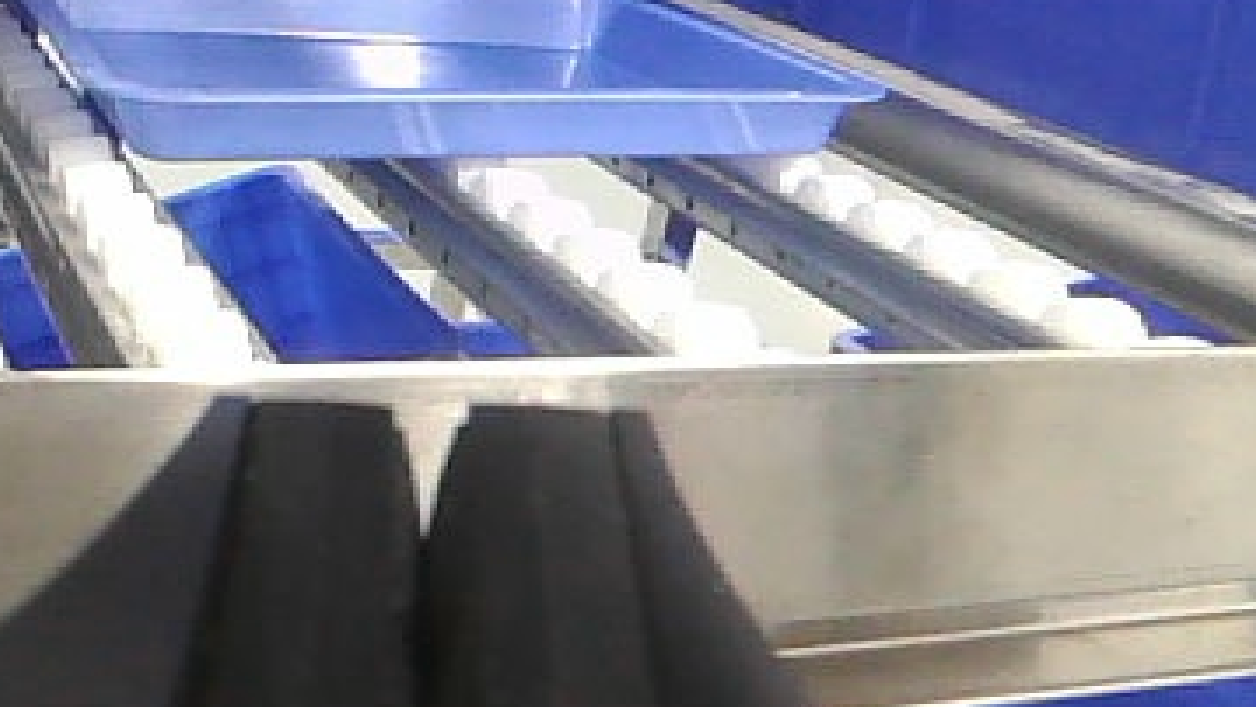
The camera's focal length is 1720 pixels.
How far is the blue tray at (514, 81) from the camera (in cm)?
72.8
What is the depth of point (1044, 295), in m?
0.587
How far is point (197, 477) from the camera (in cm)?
10.3
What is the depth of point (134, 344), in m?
0.445
